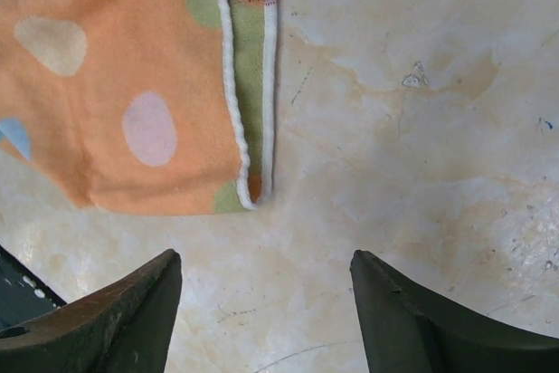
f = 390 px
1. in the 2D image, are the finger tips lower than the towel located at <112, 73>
Yes.
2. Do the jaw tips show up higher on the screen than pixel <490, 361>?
Yes.
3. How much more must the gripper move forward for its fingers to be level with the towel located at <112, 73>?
The towel located at <112, 73> is 14.4 cm ahead.
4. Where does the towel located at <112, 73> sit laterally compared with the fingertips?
Best guess: 10.3 cm to the left.
